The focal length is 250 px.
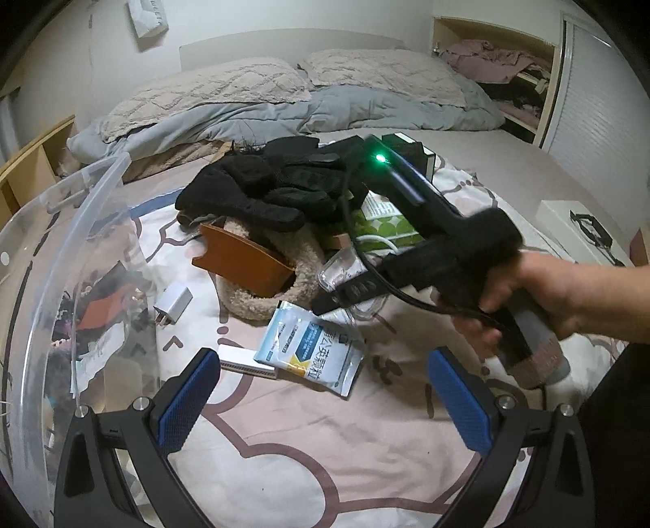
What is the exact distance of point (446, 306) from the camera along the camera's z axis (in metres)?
0.147

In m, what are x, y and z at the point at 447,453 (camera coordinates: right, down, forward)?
(0.117, 0.164, 0.169)

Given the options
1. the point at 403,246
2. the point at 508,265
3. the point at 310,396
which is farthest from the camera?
the point at 403,246

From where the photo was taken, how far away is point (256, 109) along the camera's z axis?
1.944 ft

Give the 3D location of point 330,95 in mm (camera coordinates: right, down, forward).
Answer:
(25, -591, 647)

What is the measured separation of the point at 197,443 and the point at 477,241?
281mm

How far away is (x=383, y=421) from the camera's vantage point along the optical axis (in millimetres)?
200

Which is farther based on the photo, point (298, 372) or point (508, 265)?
point (298, 372)

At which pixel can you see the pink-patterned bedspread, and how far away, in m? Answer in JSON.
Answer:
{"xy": [325, 447], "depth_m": 0.187}

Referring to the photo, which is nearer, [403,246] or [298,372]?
[298,372]

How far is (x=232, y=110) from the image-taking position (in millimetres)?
569

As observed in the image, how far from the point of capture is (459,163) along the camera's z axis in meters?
0.571

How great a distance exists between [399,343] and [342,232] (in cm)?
14.8

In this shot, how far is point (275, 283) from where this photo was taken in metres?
0.261

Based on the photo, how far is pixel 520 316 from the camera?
4.54 inches

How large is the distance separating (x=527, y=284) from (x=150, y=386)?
0.341m

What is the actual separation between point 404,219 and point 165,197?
50.1 centimetres

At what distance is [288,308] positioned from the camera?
24.9 centimetres
